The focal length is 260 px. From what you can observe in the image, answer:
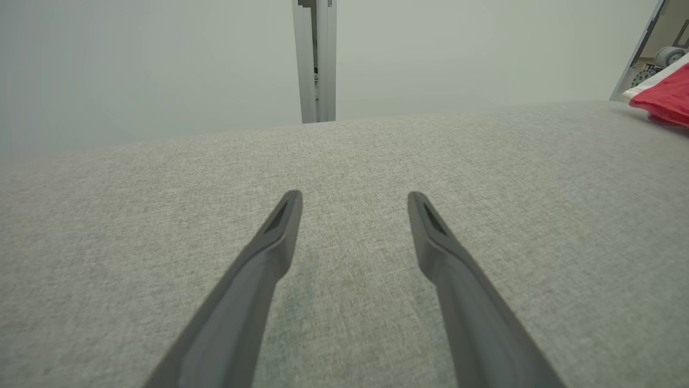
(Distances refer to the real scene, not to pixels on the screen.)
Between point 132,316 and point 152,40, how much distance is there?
49.9cm

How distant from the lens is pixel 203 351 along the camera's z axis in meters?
0.052

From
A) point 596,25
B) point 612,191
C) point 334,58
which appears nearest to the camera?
point 612,191

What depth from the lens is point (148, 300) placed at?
0.326ft

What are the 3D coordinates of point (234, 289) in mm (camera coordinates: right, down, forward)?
(-27, 25, 64)

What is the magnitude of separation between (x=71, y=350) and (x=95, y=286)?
1.04 inches

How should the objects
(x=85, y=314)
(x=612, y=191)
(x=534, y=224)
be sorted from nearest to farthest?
1. (x=85, y=314)
2. (x=534, y=224)
3. (x=612, y=191)

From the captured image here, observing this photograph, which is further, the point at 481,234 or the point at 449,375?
the point at 481,234

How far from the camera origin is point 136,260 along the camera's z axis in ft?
0.376

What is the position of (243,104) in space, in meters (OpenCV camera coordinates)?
(-0.202, -0.165, 0.522)

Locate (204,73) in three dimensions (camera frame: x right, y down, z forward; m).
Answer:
(-0.256, -0.207, 0.472)

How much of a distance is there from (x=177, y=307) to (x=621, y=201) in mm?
249

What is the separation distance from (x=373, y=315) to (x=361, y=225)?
0.155ft

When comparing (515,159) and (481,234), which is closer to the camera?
(481,234)

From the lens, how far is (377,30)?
1.701 feet

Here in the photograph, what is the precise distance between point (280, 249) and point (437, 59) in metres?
0.639

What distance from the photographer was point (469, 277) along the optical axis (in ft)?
0.219

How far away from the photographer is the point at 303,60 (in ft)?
1.677

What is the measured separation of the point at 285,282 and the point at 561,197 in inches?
6.72

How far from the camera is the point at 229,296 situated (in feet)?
0.204

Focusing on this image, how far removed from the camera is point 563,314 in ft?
0.323

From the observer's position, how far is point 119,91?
44.5 cm

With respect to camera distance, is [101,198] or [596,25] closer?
[101,198]
